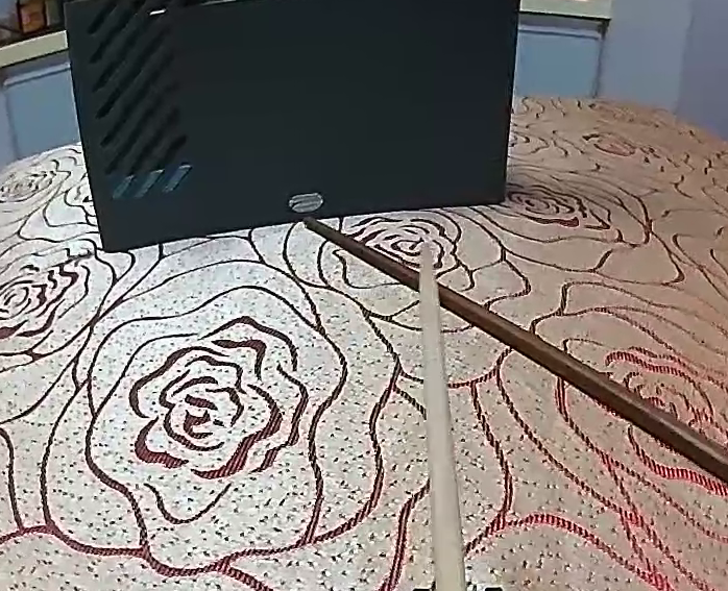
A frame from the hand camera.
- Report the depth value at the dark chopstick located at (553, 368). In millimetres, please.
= 198
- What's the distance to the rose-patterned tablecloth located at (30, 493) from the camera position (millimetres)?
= 159
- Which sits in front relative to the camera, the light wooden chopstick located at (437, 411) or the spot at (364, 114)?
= light wooden chopstick located at (437, 411)
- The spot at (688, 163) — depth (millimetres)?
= 435
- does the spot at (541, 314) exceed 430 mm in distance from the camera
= No.
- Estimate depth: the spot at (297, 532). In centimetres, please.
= 14.3
